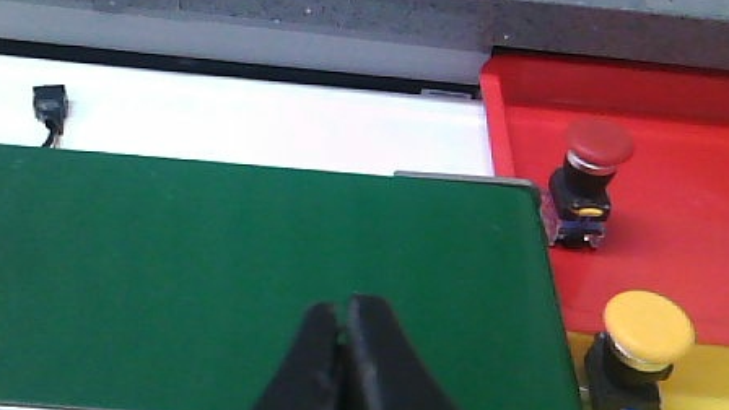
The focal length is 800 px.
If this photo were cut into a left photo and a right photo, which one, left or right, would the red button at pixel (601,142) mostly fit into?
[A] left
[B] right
[B] right
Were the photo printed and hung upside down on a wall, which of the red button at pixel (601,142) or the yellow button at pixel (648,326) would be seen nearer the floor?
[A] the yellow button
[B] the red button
[B] the red button
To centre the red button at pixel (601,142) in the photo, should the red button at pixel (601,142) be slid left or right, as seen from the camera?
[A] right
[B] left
[B] left
